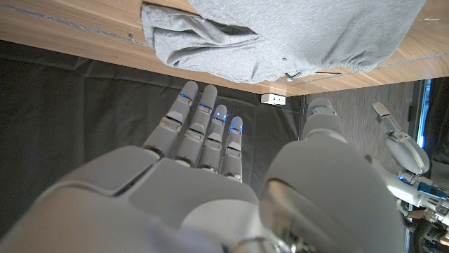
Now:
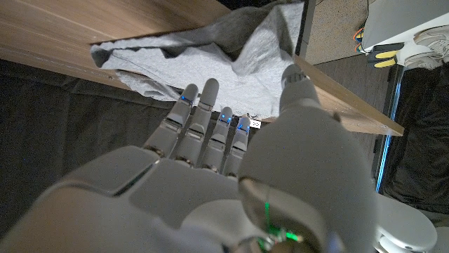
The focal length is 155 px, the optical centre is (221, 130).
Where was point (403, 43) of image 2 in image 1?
out of view
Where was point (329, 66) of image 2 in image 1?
hidden
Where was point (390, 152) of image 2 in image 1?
[431, 115]
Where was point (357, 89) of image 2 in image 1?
hidden
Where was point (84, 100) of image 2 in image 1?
[99, 85]
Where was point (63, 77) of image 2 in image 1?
[74, 59]
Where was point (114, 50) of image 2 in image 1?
out of view
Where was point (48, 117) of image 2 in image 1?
[62, 105]
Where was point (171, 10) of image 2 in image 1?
out of view
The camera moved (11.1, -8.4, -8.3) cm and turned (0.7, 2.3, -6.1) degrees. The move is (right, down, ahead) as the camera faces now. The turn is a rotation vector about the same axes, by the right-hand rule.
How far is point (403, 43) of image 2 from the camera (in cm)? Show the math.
Same point in image 1: out of view, so can't triangulate
Depth ≈ 102.7 cm
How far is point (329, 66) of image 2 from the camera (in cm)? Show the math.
Same point in image 1: hidden, so can't triangulate
Depth ≈ 190.9 cm
